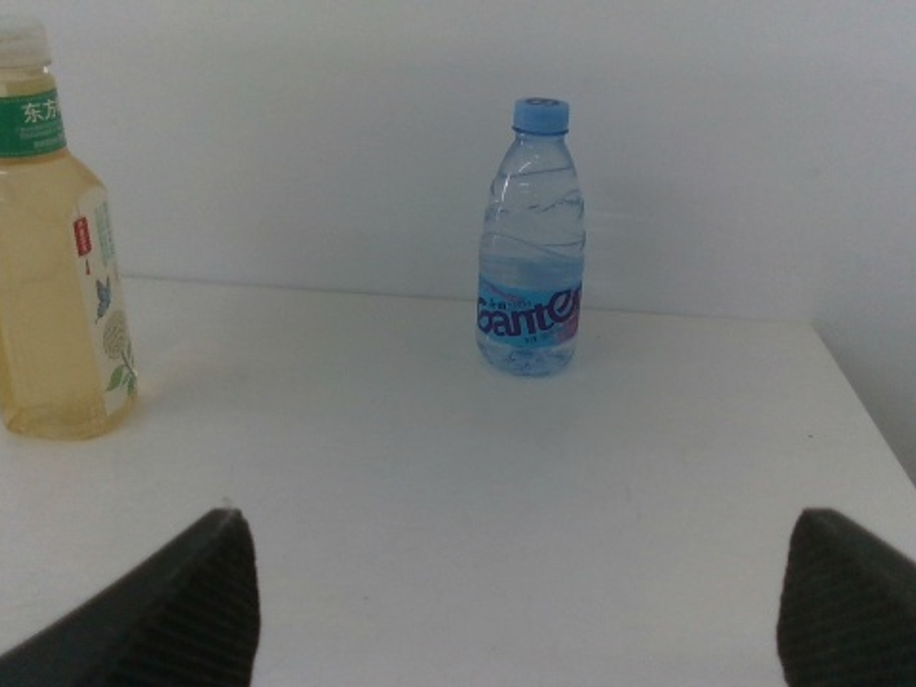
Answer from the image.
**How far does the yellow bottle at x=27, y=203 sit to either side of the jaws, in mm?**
left 211

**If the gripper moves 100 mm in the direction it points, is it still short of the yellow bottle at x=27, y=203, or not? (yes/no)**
yes

